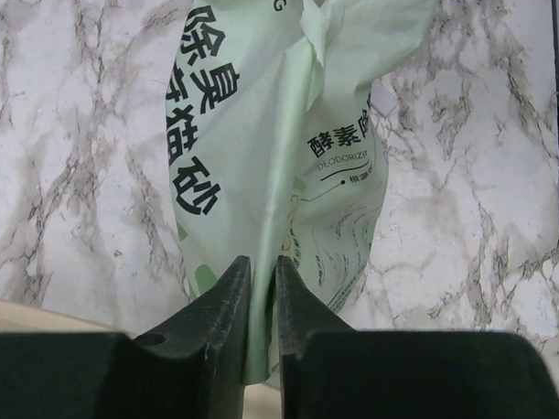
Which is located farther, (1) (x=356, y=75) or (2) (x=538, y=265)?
(2) (x=538, y=265)

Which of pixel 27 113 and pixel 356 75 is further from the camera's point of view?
pixel 27 113

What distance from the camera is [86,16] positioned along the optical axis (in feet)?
1.38

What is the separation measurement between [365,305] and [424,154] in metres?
0.16

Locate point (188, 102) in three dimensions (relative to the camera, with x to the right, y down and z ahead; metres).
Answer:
(-0.042, -0.049, 0.183)

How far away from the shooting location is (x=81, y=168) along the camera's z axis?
1.255 feet

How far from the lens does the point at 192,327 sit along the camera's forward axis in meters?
0.08

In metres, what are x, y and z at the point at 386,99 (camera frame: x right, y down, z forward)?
(0.108, -0.111, 0.400)

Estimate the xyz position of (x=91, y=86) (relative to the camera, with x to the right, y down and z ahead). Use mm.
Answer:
(-191, -125, 403)

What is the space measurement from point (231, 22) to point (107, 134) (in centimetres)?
25.6

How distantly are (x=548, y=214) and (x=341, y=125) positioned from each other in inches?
12.16

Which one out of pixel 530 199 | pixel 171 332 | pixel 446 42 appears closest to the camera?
pixel 171 332

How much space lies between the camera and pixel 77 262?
14.26 inches

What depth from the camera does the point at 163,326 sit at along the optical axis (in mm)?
82

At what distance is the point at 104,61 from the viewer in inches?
16.12

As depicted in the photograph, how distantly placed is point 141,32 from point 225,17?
280 mm

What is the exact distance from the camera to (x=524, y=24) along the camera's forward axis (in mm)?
425

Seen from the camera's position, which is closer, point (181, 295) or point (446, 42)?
point (181, 295)

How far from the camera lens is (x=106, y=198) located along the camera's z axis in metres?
0.38

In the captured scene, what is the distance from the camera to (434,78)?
409 mm

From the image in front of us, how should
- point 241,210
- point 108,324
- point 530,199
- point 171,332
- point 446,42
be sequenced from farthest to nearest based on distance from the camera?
1. point 446,42
2. point 530,199
3. point 108,324
4. point 241,210
5. point 171,332

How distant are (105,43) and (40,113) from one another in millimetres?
98

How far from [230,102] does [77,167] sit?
0.27 m
